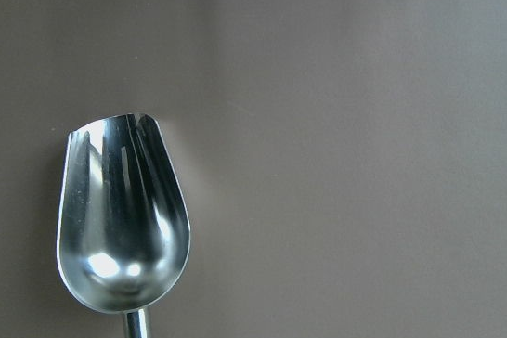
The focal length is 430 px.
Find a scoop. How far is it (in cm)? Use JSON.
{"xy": [124, 225], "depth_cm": 32.1}
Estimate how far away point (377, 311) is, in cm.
33.5
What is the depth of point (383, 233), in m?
0.337
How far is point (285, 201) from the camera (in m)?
0.341
